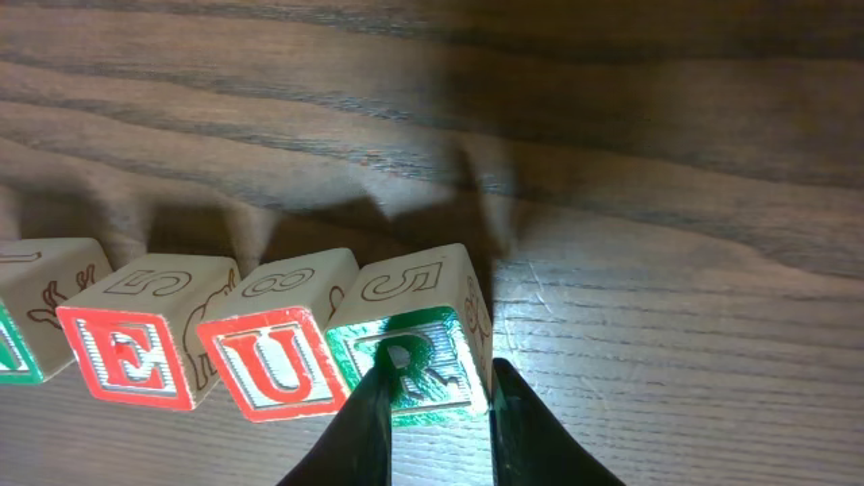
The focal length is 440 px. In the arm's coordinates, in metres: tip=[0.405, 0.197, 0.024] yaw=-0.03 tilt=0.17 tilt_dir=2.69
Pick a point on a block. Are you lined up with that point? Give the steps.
Block: at (49, 267)
Spot straight below the gripper: (428, 397)
Error right in the picture ~ -0.106 m
Error up in the picture ~ 0.018 m
Picture right, in the arm's axes = (cos(yaw), sin(yaw)) = (cos(-0.03), sin(-0.03)) = (1.000, -0.030)
Picture up, in the arm's axes = (-sin(yaw), cos(yaw)) = (0.030, 1.000)
Move = error right * picture right + error up * picture up = -0.106 * (1.000, -0.030) + 0.018 * (0.030, 1.000) = (-0.105, 0.021) m
New position = tip + move = (0.405, 0.197) + (-0.105, 0.021) = (0.300, 0.218) m
Length of the move = sqrt((-0.105)**2 + 0.021**2) = 0.107 m
Lined up (within 0.02 m)? 0.107 >= 0.02, so no
